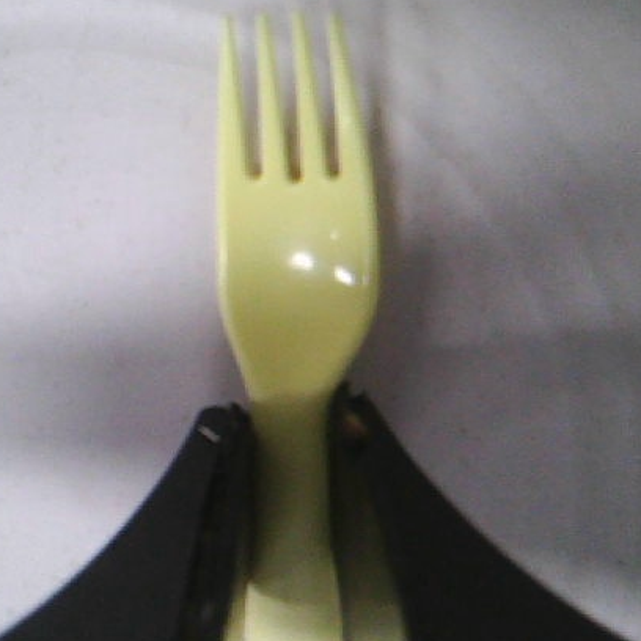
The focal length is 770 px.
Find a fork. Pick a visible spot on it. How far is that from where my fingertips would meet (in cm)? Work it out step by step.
Where the fingertips would meet: at (294, 465), depth: about 11.7 cm
Fork: at (296, 208), depth: about 11.8 cm
Forward = object depth - fingertip depth = 11.8 - 11.7 = 0.1 cm
Right of the fingertips: about 0.0 cm
Down from the fingertips: about -3.9 cm
Total distance = sqrt(forward^2 + right^2 + down^2) = sqrt(0.1^2 + 0.0^2 + (-3.9)^2) = 3.9 cm
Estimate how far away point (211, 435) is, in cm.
10.1
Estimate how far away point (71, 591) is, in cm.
7.0
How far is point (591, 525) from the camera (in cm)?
12.9
